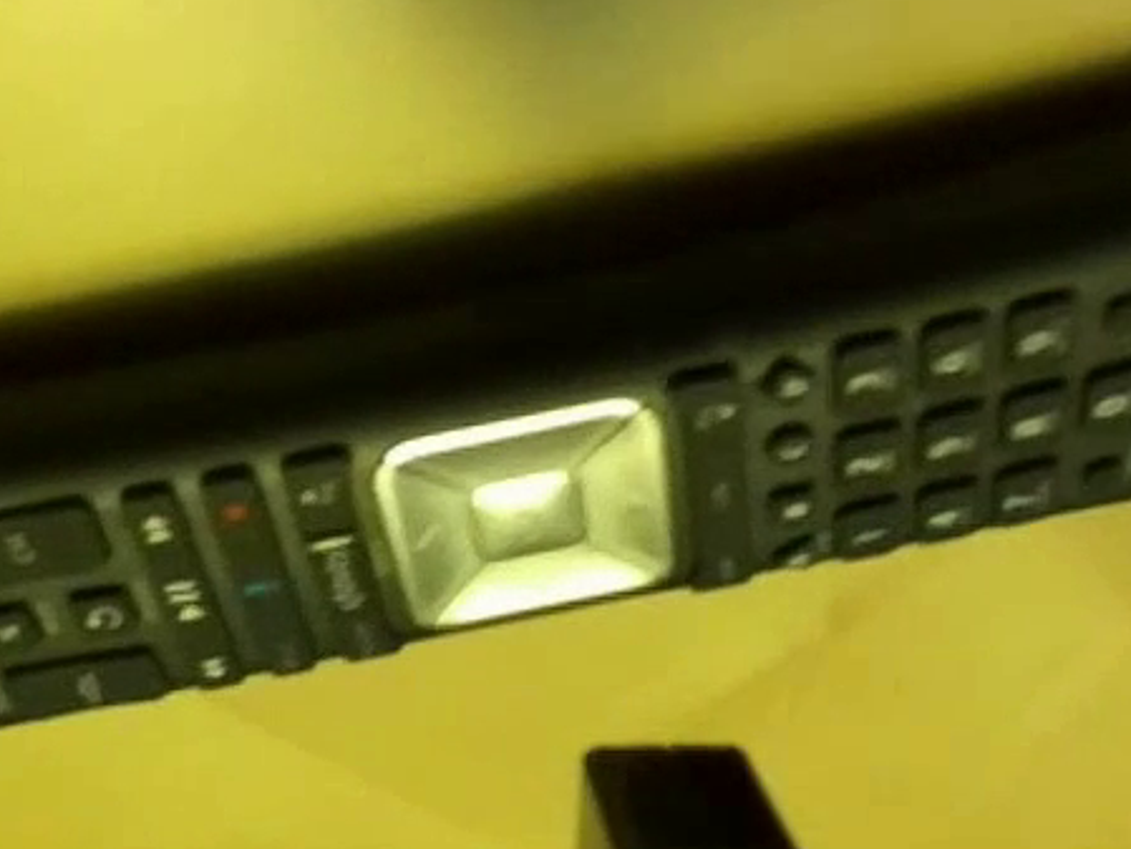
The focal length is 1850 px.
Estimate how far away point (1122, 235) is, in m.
0.206
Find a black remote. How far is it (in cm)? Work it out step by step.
Pixel: (925, 333)
Opposite edges: (504, 210), (587, 602)
Span in pixels = √((587 − 504)² + (602 − 210)²) = 401 px
Real span ≈ 5.0 cm
Depth = focal length × real span / span in pixels = 1850 × 5.0 / 401 = 23.1 cm
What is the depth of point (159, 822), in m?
0.313
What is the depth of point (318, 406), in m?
0.216
